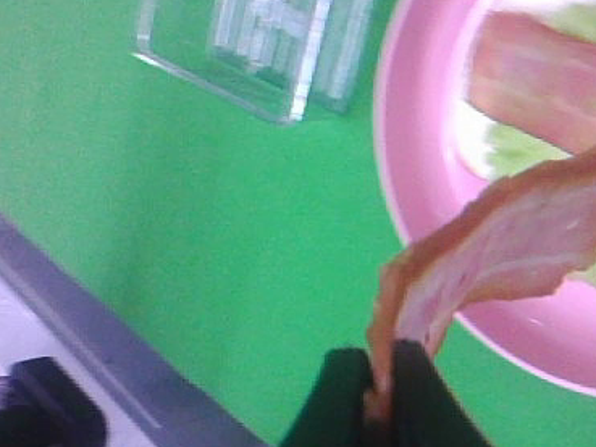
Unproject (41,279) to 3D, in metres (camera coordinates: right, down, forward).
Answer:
(-0.413, 0.090, 1.353)

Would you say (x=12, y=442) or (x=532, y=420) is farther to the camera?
(x=12, y=442)

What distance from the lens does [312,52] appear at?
388mm

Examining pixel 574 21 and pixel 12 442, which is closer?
pixel 574 21

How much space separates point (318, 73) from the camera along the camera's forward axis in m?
0.440

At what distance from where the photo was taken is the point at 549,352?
33.7 centimetres

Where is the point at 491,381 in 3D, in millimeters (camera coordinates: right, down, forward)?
(92, 75, 382)

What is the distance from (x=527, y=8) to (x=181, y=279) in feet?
0.998

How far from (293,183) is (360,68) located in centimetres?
8.1

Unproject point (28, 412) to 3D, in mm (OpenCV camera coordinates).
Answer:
(-190, 134, 600)

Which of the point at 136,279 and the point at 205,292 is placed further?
the point at 136,279

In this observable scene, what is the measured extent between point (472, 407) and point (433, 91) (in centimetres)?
15.4

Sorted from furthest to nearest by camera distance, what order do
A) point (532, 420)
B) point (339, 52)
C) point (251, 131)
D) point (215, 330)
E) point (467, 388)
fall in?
1. point (215, 330)
2. point (251, 131)
3. point (339, 52)
4. point (467, 388)
5. point (532, 420)

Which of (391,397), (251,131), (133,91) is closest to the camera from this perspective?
(391,397)

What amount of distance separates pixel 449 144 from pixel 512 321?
0.287ft

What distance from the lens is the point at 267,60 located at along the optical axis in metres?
0.469

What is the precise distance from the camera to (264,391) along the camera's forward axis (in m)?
0.497

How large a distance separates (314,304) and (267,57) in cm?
14.5

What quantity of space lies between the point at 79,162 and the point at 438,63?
33.5 cm

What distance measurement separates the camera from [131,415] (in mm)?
1135

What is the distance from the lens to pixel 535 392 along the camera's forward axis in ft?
1.199

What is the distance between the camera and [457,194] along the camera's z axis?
14.83 inches

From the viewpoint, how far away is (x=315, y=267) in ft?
1.507
